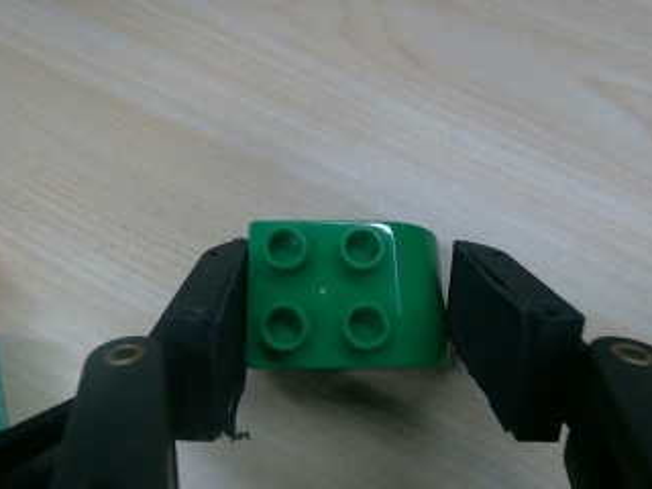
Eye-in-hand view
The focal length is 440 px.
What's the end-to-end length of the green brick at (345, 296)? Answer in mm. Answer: approximately 39 mm
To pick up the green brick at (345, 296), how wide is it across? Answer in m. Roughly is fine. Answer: approximately 0.03 m
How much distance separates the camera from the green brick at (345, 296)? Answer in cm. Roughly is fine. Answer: approximately 9 cm
